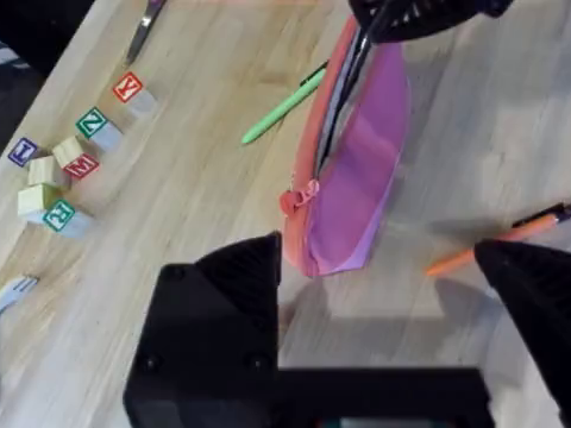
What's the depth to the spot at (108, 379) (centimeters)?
40.3
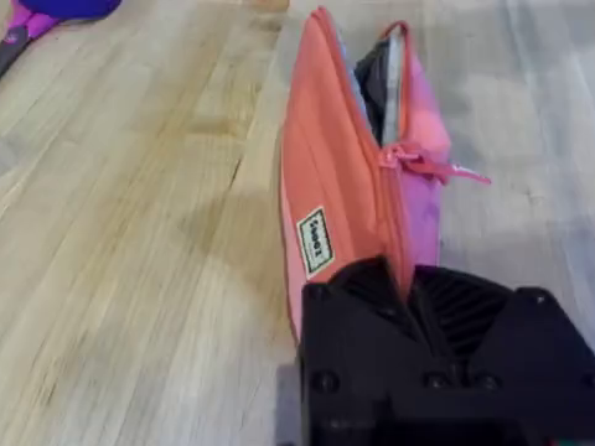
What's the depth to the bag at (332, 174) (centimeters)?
21.2
